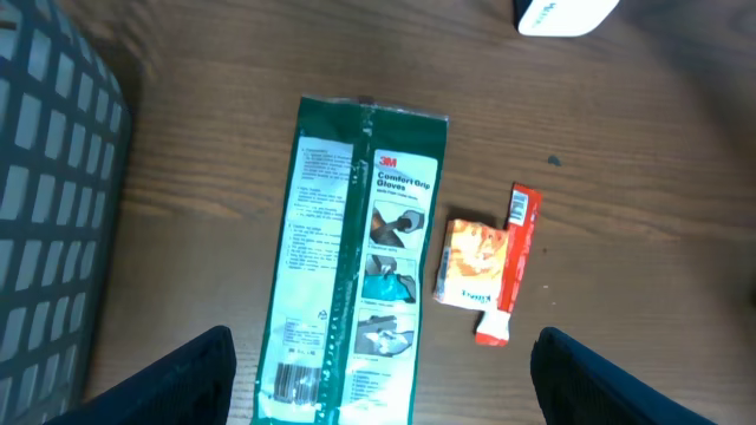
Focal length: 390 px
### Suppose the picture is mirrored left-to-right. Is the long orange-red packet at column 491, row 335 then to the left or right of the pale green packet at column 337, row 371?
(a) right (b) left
(b) left

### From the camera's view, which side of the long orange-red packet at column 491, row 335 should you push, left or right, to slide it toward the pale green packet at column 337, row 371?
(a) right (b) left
(a) right

